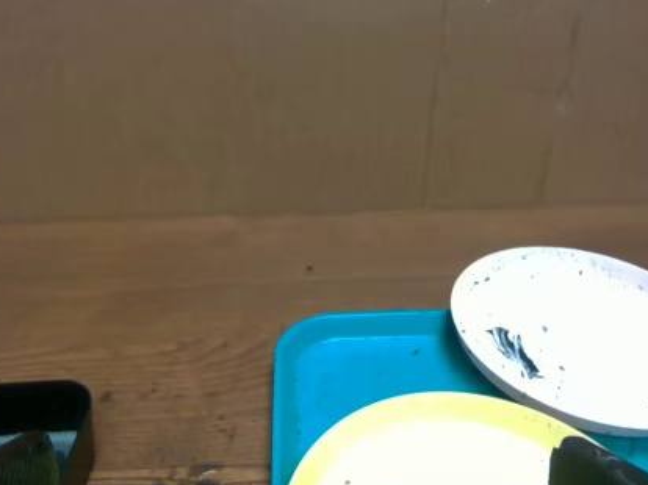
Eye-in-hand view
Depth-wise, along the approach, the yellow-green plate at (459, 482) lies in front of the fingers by 129 mm.
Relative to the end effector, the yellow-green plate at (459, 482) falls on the right.
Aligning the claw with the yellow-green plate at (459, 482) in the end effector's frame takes 85 mm right and 148 mm down.
